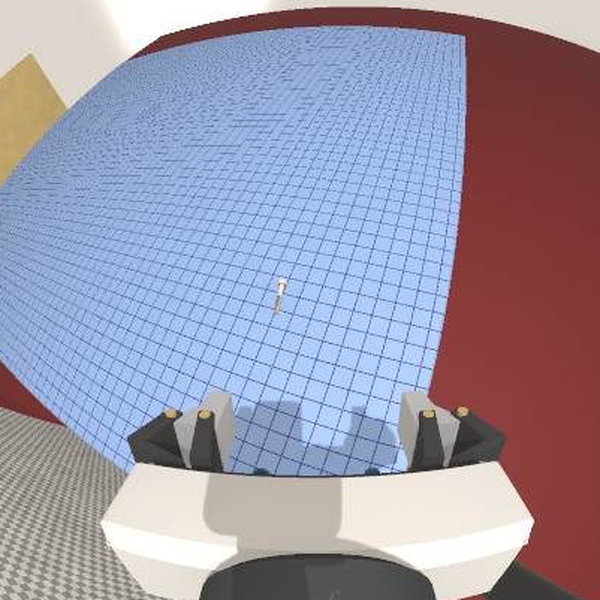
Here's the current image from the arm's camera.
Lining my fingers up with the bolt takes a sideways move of 3.4 cm to the left.
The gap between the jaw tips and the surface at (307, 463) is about 13.0 cm.
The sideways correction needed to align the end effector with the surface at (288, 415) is 2.4 cm to the left.
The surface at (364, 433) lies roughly 12.6 cm from the fingertips.
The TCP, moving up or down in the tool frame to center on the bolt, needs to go 1.0 cm up.
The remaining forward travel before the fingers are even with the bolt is 17.9 cm.
